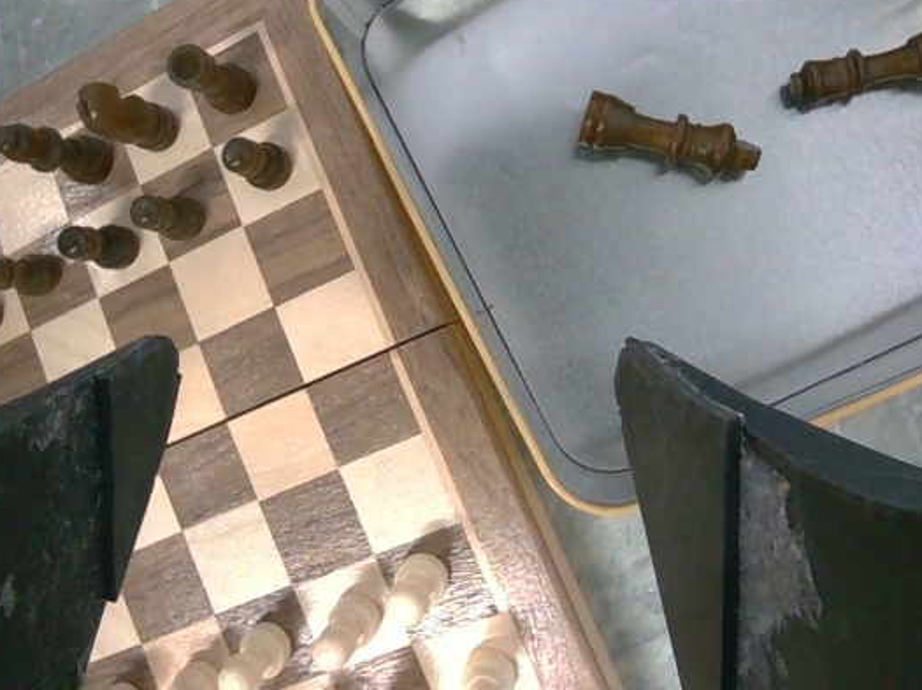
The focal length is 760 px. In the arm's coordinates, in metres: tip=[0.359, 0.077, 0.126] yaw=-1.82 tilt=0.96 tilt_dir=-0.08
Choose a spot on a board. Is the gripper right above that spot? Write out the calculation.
Board: pixel (331, 474)
Going straight down, the gripper lands at: (478, 343)
Error right in the picture ≈ -0.048 m
Error up in the picture ≈ -0.043 m
Picture right, in the arm's axes = (cos(yaw), sin(yaw)) = (cos(-1.82), sin(-1.82)) = (-0.247, -0.969)
Picture up, in the arm's axes = (-sin(yaw), cos(yaw)) = (0.969, -0.247)
Move = error right · picture right + error up · picture up = -0.048 · (-0.247, -0.969) + (-0.043) · (0.969, -0.247) = (-0.030, 0.057) m
New position = tip + move = (0.359, 0.077) + (-0.030, 0.057) = (0.329, 0.134) m
Distance to move = √((-0.030)² + 0.057²) = 0.064 m
Lined up (within 0.02 m)? 0.064 ≥ 0.02, so no
